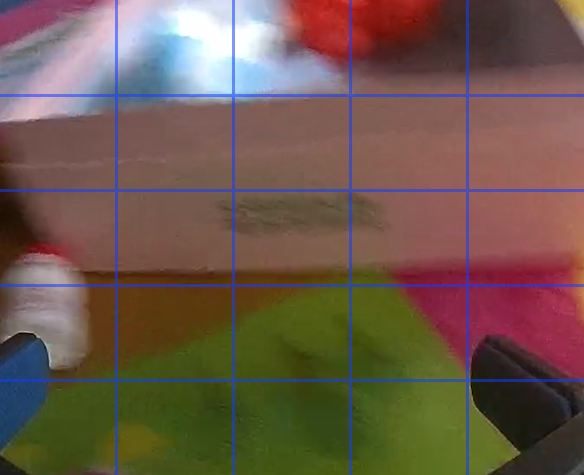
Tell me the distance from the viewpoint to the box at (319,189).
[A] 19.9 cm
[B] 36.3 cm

A

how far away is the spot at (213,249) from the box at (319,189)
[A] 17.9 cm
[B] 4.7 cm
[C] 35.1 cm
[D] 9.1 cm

B

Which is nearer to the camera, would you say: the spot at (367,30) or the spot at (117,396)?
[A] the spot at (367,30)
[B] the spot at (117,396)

B

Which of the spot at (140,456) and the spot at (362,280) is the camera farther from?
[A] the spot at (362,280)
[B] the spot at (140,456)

A

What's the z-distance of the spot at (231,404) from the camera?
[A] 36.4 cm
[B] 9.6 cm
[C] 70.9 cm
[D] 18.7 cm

D

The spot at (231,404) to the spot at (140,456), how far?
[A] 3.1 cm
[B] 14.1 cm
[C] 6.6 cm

A

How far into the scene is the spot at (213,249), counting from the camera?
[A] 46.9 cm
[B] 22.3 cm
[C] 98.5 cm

B

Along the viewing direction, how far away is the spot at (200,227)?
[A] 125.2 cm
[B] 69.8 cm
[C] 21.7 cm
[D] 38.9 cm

C

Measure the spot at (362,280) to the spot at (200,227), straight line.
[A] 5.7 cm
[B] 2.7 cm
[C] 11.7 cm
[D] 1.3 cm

A

